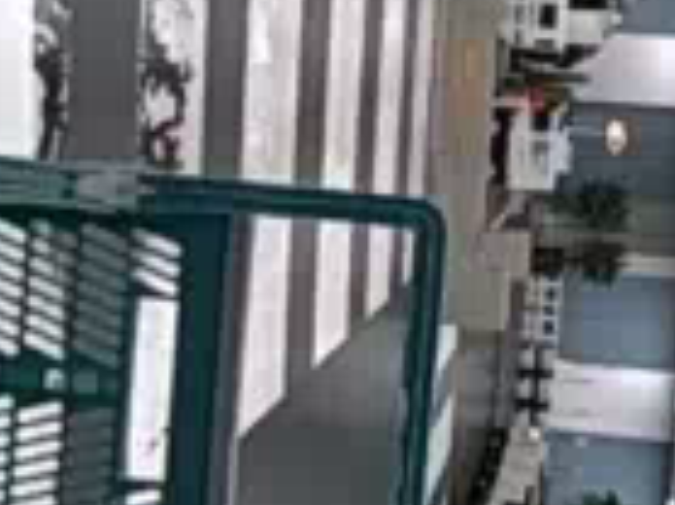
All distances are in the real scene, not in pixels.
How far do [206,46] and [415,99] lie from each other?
3.16 metres

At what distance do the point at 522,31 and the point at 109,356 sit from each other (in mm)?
8777

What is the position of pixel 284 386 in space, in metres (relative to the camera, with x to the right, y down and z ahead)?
(-0.175, 0.467, 3.744)

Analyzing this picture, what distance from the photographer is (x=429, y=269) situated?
365 millimetres

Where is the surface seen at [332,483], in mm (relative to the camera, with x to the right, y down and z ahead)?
(-8, 1044, 4822)

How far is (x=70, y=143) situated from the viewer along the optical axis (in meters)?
2.20

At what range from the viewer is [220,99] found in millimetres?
2971

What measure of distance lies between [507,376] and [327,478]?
894.0 centimetres

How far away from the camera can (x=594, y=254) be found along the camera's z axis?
12.76m

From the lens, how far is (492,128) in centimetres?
885.6

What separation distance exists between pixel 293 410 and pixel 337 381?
685mm

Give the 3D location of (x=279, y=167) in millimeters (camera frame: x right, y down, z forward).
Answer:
(-183, -285, 3547)

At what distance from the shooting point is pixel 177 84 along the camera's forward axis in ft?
8.83

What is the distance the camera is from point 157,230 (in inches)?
20.15

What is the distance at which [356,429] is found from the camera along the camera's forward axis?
5.17 meters

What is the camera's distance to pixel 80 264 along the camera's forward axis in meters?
0.52
